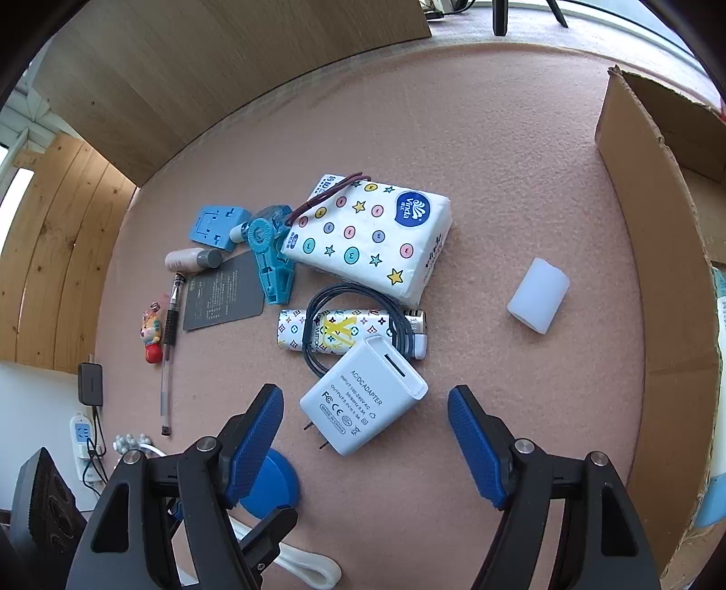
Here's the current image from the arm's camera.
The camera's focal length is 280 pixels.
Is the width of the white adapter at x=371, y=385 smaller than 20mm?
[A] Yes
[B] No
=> [B]
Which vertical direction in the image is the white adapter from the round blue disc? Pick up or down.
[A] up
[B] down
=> [A]
